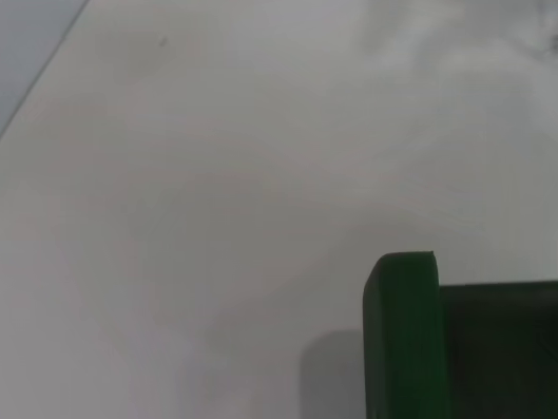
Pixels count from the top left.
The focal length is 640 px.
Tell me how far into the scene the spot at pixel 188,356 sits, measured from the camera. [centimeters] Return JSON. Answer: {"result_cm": 31.6}
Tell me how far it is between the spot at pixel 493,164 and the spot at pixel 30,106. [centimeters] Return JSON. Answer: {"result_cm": 27.7}
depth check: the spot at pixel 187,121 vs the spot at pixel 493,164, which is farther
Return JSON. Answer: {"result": "spot at pixel 187,121"}
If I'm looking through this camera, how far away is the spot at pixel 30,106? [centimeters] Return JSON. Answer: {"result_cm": 40.4}
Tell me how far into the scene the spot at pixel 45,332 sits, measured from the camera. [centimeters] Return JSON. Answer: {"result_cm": 34.0}
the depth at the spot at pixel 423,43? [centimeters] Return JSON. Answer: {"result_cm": 35.6}
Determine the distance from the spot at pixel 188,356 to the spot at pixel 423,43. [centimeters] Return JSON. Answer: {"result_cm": 20.8}
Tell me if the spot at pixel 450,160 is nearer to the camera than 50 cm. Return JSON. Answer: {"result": true}
